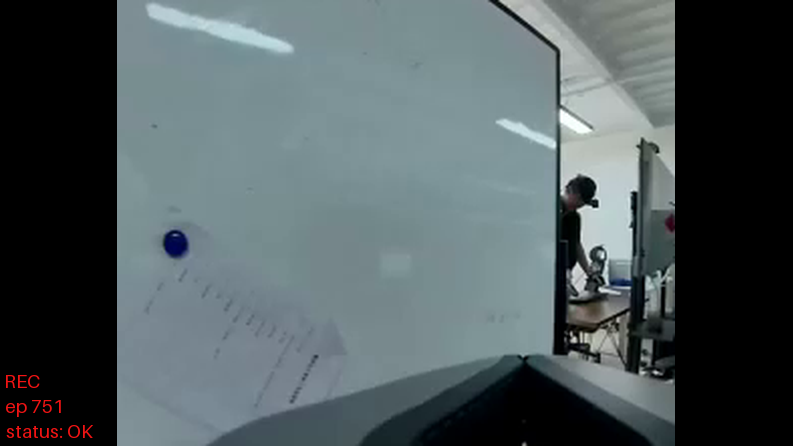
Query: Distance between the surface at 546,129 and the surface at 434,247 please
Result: about 17.2 inches
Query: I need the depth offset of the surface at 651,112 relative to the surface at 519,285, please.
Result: about 67.5 inches
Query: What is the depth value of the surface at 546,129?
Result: about 26.4 inches
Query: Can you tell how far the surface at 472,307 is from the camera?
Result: about 21.8 inches
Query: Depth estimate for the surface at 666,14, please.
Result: about 49.1 inches
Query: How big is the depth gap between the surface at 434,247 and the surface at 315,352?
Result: about 3.4 inches
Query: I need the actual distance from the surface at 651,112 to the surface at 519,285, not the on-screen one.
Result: about 127.5 inches
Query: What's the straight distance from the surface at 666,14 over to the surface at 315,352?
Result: about 103.4 inches
